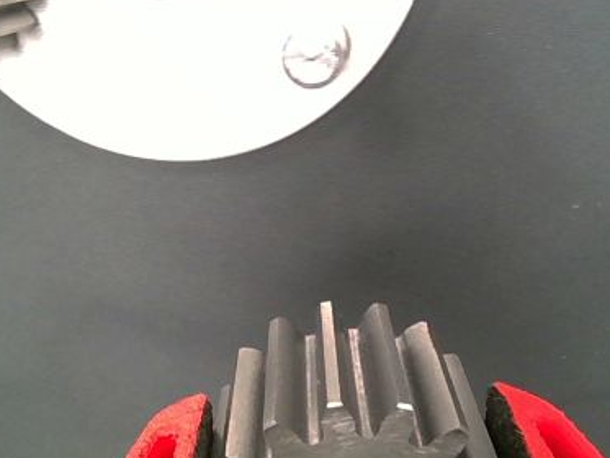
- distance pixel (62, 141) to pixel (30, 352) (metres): 0.081
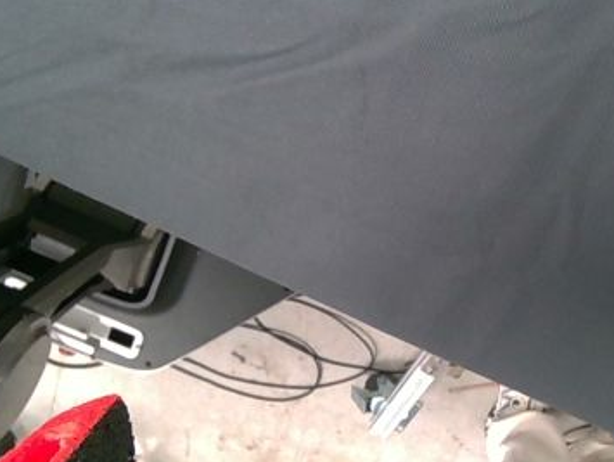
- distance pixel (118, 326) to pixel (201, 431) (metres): 0.710
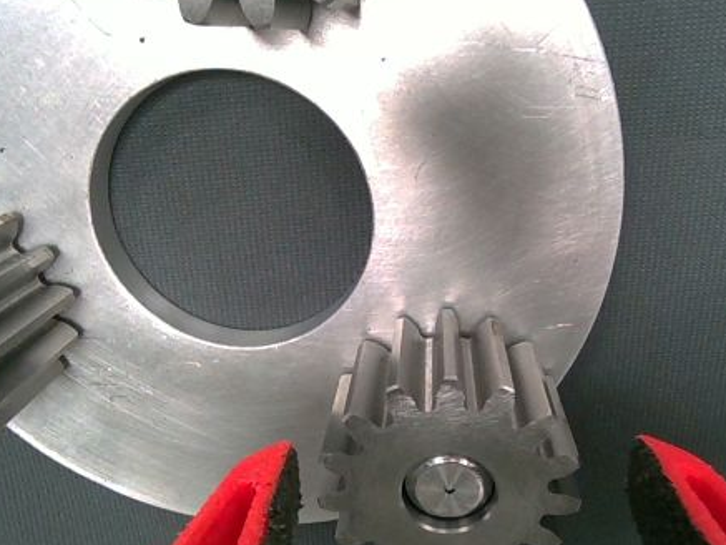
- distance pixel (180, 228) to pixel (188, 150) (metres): 0.015
